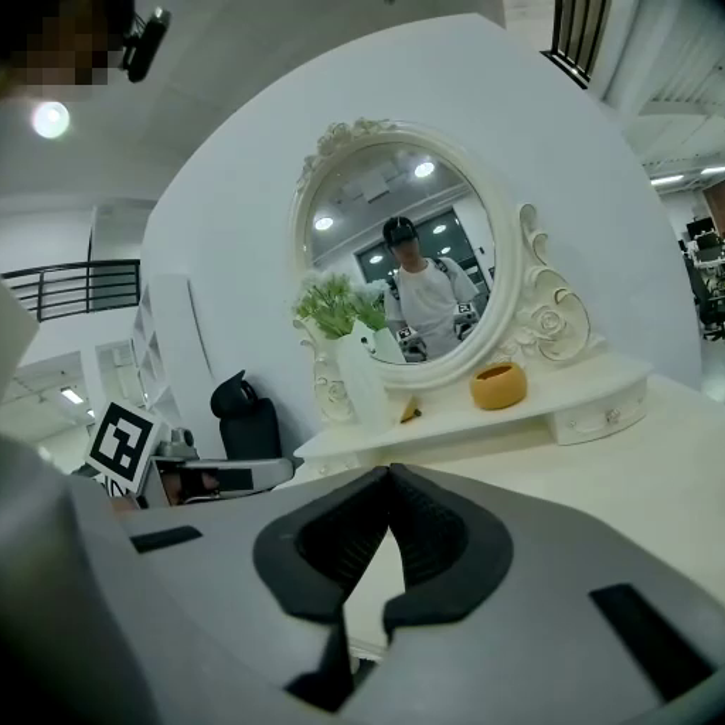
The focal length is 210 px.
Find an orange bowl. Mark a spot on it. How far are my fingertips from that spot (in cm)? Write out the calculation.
Where the fingertips would meet: at (381, 459), depth ≈ 10.7 cm
Orange bowl: at (496, 385), depth ≈ 32.2 cm
Ahead = object depth − fingertip depth = 32.2 − 10.7 = 21.5 cm
Right of the fingertips ≈ 16.9 cm
Down from the fingertips ≈ -1.0 cm
Total distance = √(ahead² + right² + down²) = √(21.5² + 16.9² + (-1.0)²) = 27.4 cm
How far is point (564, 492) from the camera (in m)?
0.207
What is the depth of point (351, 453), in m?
0.426
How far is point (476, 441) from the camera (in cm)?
41.7
